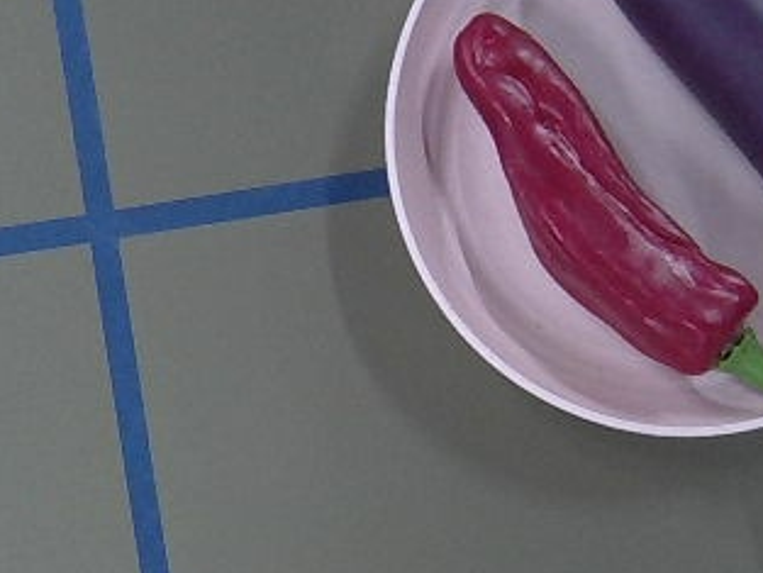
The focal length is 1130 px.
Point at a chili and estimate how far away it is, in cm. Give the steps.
Location: (596, 201)
Opposite edges: (580, 305), (668, 217)
Apparent size = √((668 − 580)² + (305 − 217)²) = 124 px
Real size ≈ 3.8 cm
Depth = focal length × real size / apparent size = 1130 × 3.8 / 124 = 34.6 cm
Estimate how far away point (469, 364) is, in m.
0.40
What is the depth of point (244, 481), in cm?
40.3
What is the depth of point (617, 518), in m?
0.40
